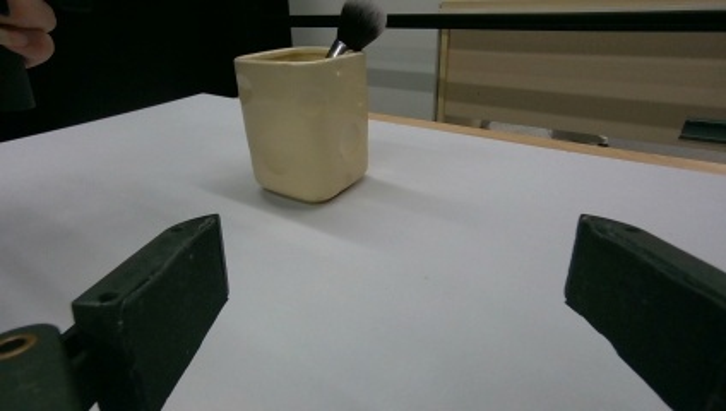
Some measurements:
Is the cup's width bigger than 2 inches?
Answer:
Yes
